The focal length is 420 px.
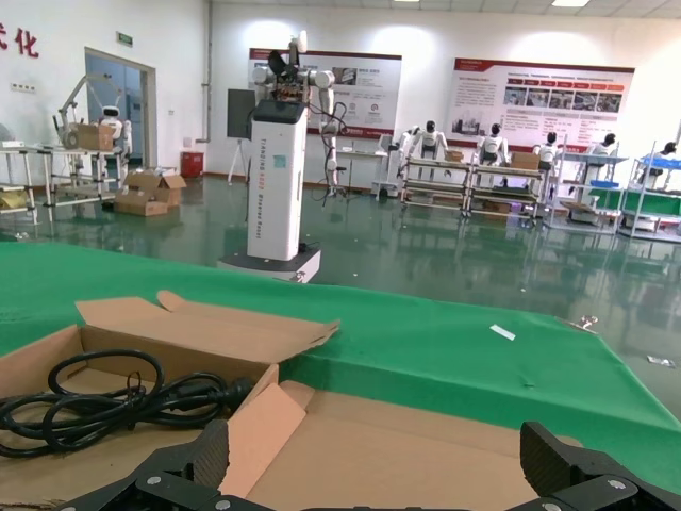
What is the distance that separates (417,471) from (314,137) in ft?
20.054

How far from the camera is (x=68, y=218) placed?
14.047 feet

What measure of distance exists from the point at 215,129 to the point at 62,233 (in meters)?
3.728

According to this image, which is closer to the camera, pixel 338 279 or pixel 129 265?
pixel 129 265

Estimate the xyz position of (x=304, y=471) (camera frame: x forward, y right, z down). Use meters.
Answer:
(0.341, -0.031, 0.175)

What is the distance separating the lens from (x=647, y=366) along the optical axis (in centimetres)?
225.5

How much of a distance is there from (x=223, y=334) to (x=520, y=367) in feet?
1.306

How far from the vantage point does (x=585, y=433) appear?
0.442 metres

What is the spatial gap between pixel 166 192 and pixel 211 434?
542.6cm

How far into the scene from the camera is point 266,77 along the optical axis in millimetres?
2595

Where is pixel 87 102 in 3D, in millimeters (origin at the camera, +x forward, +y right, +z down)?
(5132, -3173, -1934)

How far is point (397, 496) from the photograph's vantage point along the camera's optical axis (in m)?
0.323

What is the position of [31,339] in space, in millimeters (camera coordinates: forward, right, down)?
(541, -409, 106)

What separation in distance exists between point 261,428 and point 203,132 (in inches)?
291.55

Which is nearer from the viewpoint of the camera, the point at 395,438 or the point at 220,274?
the point at 395,438

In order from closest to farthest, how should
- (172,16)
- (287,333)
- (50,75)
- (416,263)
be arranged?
(287,333) → (416,263) → (50,75) → (172,16)

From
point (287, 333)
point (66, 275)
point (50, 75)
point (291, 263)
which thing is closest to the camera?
point (287, 333)

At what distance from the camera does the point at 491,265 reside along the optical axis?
3.826 metres

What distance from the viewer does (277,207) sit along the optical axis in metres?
2.595

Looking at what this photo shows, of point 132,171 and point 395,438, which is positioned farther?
point 132,171

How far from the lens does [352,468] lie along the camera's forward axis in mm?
353

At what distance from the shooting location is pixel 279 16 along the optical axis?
20.822 ft

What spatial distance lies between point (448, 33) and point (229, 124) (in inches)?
140.68
